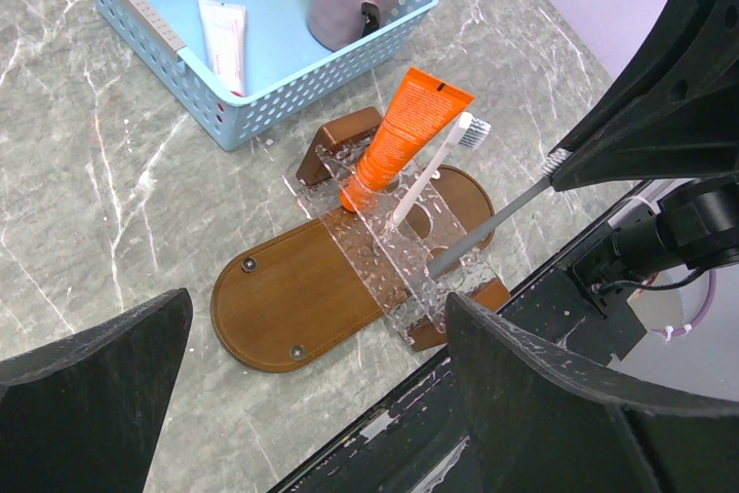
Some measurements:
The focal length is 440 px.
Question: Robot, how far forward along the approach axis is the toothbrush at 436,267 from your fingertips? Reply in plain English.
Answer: Projected onto the approach axis, the distance from the fingertips to the toothbrush at 436,267 comes to 11.8 cm.

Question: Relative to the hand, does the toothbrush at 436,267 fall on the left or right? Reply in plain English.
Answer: Horizontally, the toothbrush at 436,267 is offset from the gripper to the right.

